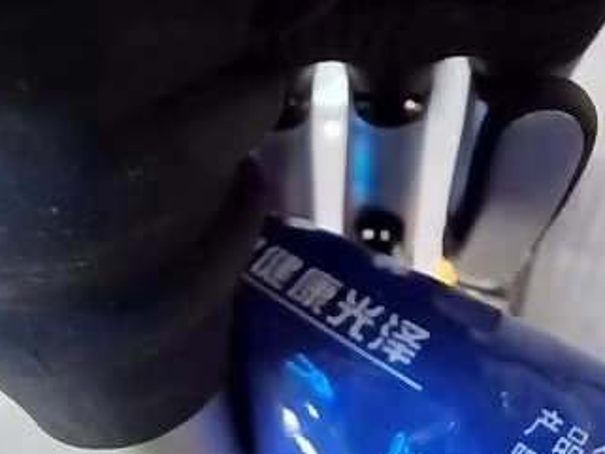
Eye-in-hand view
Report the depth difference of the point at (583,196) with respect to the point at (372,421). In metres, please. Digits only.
0.315
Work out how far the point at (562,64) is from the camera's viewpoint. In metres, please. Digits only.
0.083
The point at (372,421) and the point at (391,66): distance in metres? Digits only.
0.049
